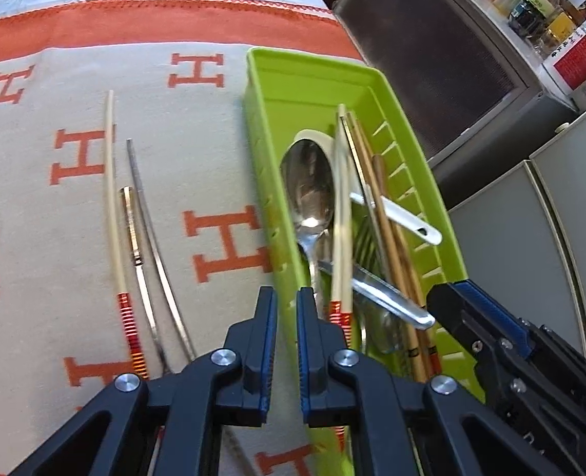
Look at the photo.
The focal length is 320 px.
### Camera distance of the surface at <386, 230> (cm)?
19.2 cm

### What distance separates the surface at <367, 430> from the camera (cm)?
5.9 cm

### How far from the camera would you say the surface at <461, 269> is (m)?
0.184 m

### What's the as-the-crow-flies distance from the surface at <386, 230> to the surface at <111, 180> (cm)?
17.6 cm

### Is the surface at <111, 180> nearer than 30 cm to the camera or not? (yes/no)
yes

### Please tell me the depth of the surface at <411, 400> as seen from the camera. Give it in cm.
7.0 cm

